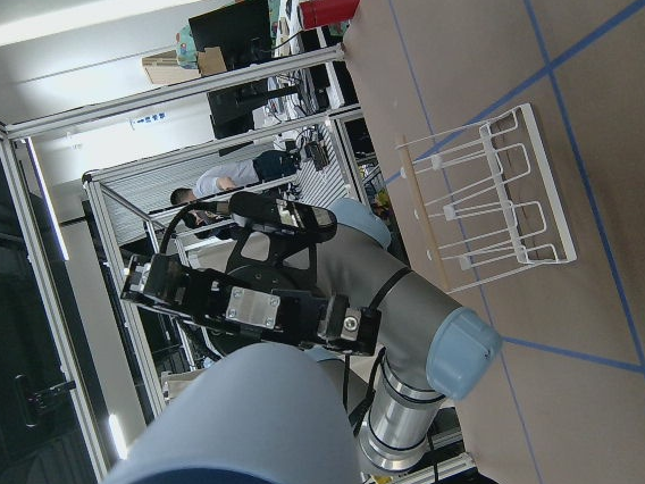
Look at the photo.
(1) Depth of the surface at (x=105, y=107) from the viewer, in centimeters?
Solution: 132.2 centimeters.
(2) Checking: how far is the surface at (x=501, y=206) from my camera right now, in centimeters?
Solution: 87.7 centimeters.
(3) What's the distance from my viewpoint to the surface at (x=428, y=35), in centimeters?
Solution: 95.6 centimeters.
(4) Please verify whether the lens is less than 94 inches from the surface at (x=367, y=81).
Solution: Yes.
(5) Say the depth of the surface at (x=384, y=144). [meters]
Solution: 1.371 meters.
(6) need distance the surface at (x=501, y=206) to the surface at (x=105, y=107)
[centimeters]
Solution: 99.7 centimeters.
